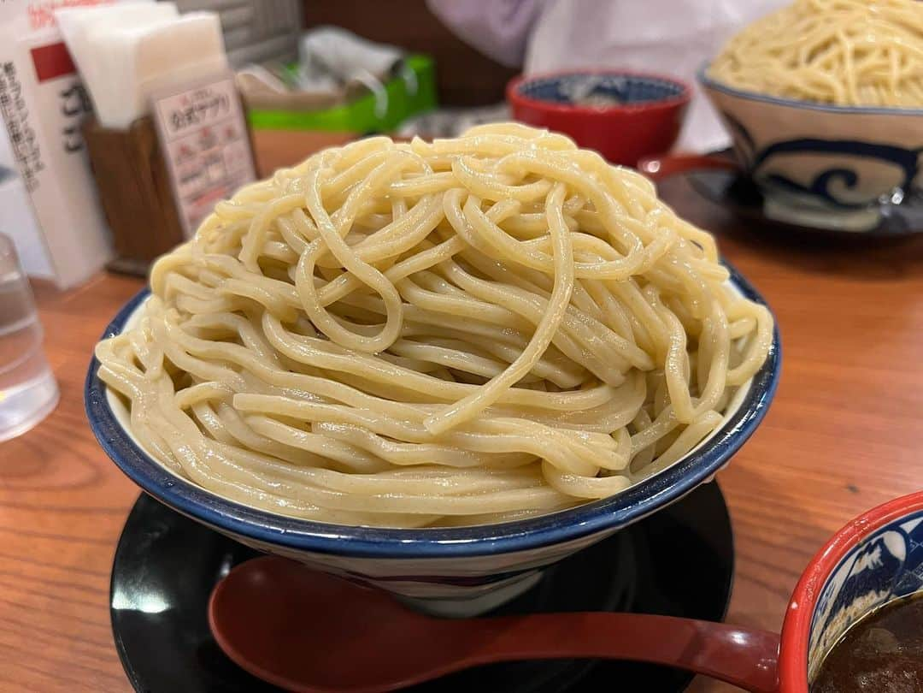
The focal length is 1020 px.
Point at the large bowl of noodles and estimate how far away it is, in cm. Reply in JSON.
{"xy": [451, 374], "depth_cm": 37.7}
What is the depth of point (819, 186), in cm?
58.0
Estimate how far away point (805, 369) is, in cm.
49.8
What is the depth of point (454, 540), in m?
0.323
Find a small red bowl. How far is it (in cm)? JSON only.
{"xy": [604, 109], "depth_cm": 65.3}
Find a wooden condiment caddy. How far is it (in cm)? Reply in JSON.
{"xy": [133, 193], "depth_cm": 59.0}
